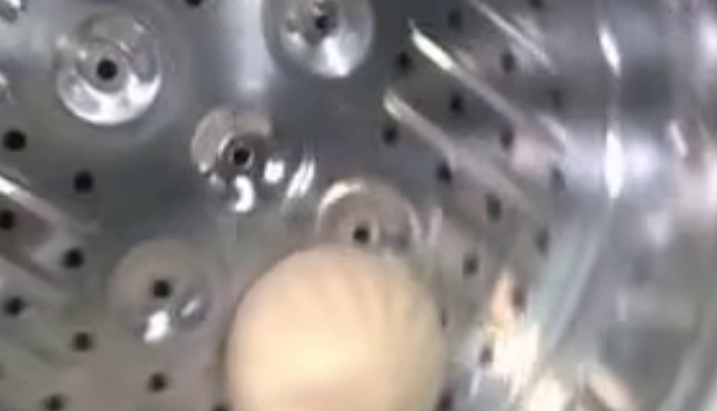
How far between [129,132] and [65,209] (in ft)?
0.104

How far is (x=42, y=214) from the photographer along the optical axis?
25.9 centimetres

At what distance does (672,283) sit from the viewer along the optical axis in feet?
0.909

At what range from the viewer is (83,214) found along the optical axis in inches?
10.35

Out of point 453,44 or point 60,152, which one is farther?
point 453,44

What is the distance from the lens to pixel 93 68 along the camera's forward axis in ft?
0.855

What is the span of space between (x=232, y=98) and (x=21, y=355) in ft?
0.351

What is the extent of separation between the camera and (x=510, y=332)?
298 mm

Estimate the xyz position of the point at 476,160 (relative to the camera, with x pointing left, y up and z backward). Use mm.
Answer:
(-40, 15, -300)

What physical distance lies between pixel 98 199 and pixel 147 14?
0.060m

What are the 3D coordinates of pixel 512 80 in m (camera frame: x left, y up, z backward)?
(-0.052, 0.042, -0.300)

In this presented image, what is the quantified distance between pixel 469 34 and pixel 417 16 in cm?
1.9

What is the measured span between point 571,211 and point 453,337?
60mm

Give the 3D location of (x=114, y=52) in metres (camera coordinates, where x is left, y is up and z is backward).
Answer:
(0.076, 0.047, -0.262)

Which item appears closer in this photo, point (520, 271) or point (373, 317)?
point (373, 317)

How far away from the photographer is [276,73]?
0.279 metres

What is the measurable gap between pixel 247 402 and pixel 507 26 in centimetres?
15.2

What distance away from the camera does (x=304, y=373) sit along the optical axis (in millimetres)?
255

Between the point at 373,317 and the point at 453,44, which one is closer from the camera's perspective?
the point at 373,317

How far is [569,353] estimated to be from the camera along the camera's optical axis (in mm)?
289

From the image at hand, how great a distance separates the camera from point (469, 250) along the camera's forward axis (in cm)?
30.0
